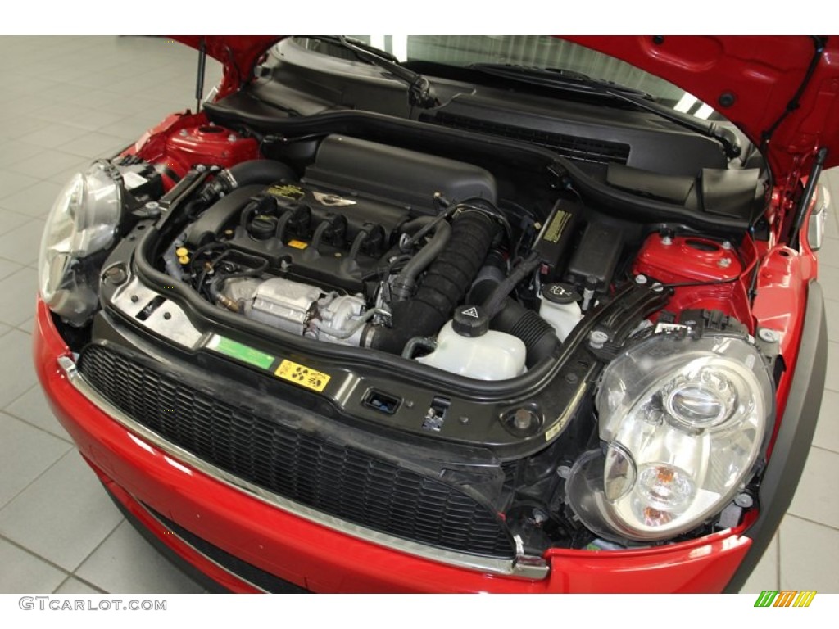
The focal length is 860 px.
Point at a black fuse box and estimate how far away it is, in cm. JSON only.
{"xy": [556, 238], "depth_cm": 182.3}
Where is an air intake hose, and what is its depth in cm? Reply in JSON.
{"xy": [439, 285], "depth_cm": 164.3}
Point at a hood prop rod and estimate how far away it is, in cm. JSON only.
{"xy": [807, 196], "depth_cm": 182.1}
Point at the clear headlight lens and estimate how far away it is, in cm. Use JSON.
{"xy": [671, 435], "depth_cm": 139.4}
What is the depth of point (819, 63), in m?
1.634
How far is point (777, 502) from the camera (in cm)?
138.9
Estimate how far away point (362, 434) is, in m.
1.435
